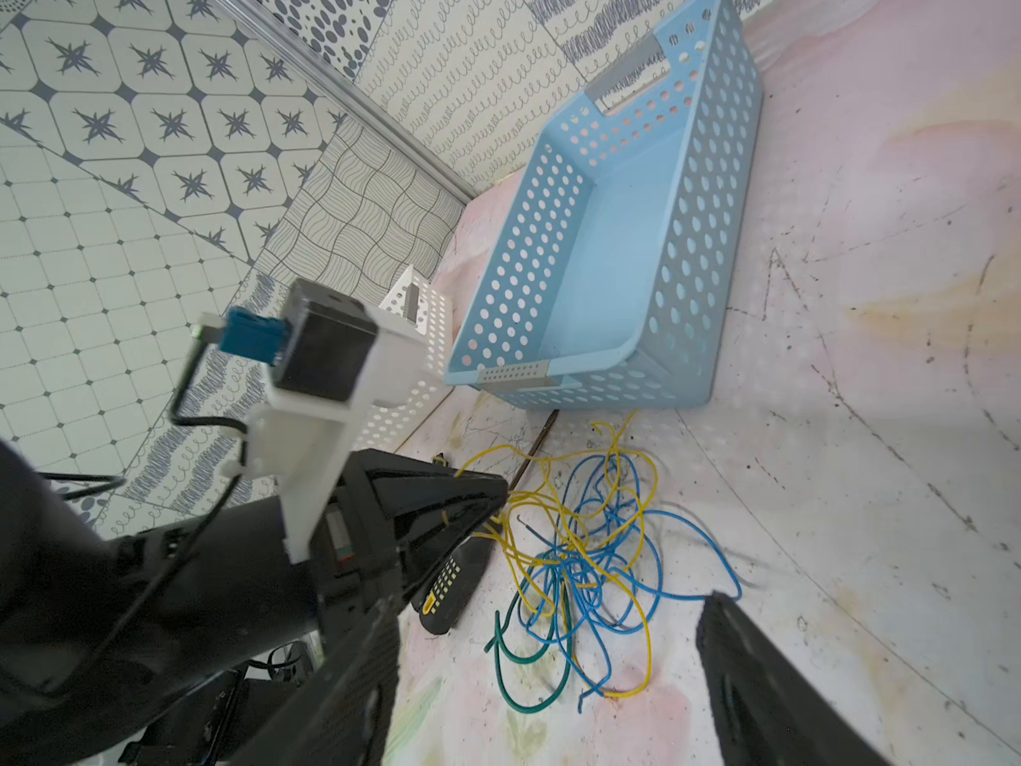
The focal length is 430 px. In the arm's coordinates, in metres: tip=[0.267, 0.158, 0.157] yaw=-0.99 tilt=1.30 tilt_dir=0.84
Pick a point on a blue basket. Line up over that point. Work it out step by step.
Blue basket: pixel (592, 325)
Going straight down, the gripper lands at: (796, 698)
Error right in the image: about -0.074 m
Error up in the image: about 0.255 m
Image right, in the arm's axes = (cos(yaw), sin(yaw)) = (cos(-0.99), sin(-0.99)) = (0.549, -0.836)
Image up, in the arm's axes = (-sin(yaw), cos(yaw)) = (0.836, 0.549)
Move = error right * image right + error up * image up = -0.074 * (0.549, -0.836) + 0.255 * (0.836, 0.549) = (0.173, 0.202) m
Goal = tip + move = (0.267, 0.158) + (0.173, 0.202) = (0.440, 0.360) m
Distance to move = sqrt(0.173^2 + 0.202^2) = 0.266 m
Lined up to begin with (within 0.02 m)? 0.266 >= 0.02, so no
